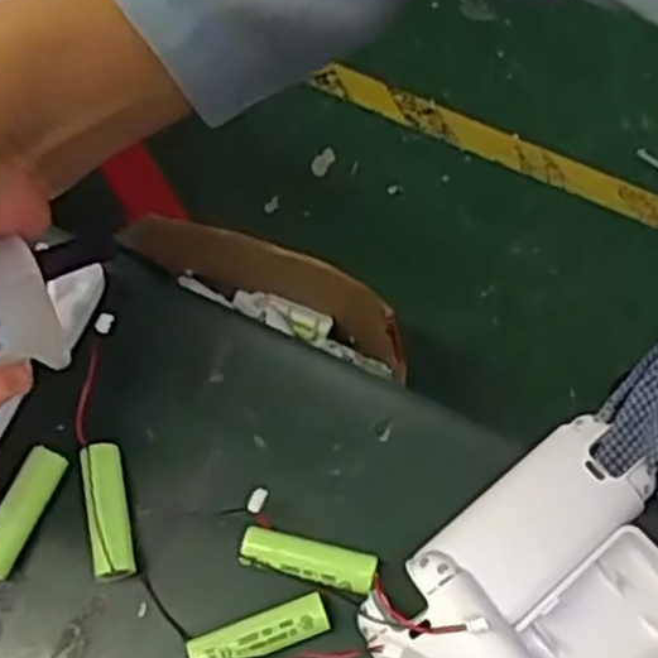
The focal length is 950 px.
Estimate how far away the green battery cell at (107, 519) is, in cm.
35.2
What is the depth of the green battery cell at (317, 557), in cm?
34.7
